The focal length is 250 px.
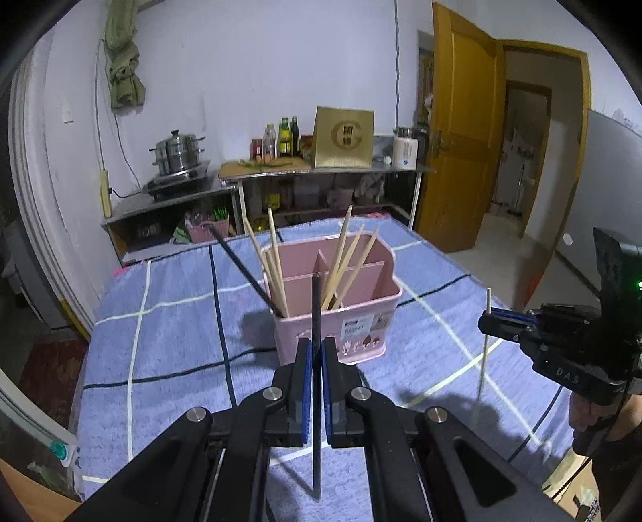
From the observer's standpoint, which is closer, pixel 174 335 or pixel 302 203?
pixel 174 335

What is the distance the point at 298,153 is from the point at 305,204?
33.1 cm

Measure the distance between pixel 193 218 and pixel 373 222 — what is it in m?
0.908

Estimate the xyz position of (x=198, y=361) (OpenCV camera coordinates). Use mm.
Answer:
(-170, 114, 306)

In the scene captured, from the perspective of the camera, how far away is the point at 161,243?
1131 mm

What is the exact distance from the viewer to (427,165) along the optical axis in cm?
129.8

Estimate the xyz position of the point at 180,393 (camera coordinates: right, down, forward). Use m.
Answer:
(-0.180, 0.147, 0.262)

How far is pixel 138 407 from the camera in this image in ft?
0.767

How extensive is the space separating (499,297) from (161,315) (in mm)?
1924

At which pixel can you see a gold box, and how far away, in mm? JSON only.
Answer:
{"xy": [343, 137], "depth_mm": 1037}

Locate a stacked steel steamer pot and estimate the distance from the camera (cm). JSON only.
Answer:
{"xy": [178, 153], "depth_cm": 95.2}

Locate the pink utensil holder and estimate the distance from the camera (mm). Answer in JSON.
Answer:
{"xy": [337, 313], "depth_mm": 248}

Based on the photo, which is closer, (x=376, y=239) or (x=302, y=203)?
(x=376, y=239)

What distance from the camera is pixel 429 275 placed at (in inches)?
18.34

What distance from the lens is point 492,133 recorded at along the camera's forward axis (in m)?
1.281

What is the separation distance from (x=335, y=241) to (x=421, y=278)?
243 millimetres

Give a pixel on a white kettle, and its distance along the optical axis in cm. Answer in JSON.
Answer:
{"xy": [405, 151], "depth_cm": 115.6}

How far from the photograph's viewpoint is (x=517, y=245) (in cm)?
211.8

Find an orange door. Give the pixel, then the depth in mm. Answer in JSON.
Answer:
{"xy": [461, 133], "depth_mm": 1221}

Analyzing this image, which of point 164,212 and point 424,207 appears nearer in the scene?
point 164,212

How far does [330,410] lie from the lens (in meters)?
0.076

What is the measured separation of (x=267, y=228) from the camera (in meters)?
1.582

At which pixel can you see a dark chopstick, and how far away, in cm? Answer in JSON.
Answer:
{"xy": [316, 305], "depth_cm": 12.7}
